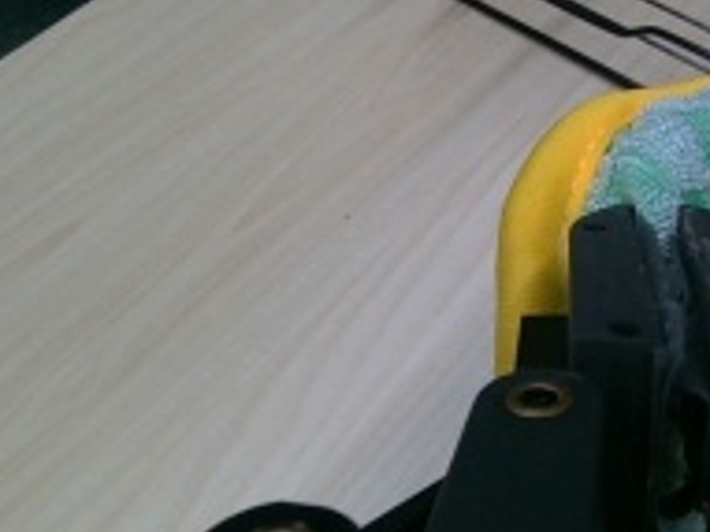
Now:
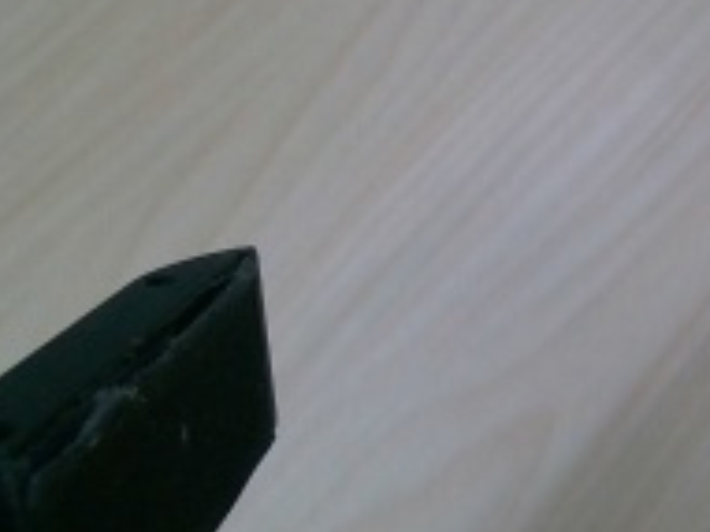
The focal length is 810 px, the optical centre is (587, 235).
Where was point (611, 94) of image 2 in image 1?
hidden
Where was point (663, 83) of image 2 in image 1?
hidden
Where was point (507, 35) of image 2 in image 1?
[408, 383]
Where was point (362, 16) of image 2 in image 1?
[269, 369]
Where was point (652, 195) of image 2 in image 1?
out of view
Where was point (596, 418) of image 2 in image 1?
out of view
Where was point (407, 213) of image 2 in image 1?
out of view
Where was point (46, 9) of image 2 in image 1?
out of view
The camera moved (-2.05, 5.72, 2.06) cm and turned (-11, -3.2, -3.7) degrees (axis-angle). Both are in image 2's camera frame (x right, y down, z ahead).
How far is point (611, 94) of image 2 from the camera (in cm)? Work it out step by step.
Match in image 1: hidden, so can't triangulate
Estimated depth ≈ 24.7 cm
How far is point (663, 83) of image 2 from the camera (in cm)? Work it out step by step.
Match in image 1: hidden, so can't triangulate
Estimated depth ≈ 24.7 cm
